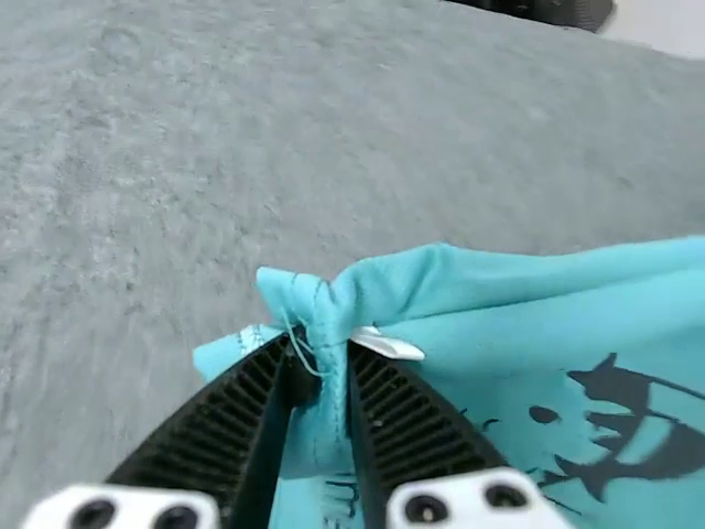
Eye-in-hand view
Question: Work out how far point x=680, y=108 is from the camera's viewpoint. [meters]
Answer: 0.445 m

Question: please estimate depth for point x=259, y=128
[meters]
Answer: 0.355 m

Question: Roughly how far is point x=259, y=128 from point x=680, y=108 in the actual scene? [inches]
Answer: 14.7 in

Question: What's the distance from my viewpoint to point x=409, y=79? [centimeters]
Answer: 40.0 cm

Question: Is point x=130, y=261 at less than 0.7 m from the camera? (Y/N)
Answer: Y

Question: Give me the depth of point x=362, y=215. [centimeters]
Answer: 34.0 cm

